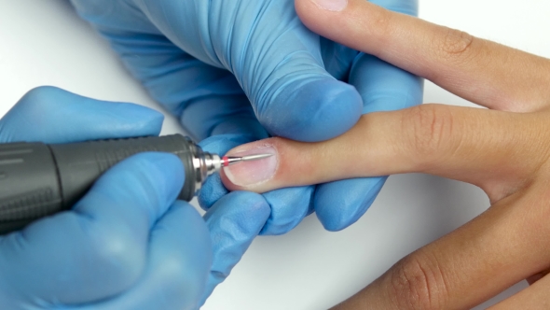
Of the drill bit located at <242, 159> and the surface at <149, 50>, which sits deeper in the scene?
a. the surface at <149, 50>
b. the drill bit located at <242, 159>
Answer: a.
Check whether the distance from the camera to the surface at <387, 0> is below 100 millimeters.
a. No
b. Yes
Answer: a.
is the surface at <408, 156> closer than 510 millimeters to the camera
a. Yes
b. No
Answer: a.
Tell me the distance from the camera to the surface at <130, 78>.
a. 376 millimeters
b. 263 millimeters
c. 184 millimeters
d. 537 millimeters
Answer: b.
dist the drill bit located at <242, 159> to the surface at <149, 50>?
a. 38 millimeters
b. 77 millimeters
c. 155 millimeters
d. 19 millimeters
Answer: b.
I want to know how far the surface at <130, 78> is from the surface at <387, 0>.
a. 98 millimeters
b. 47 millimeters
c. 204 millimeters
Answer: a.
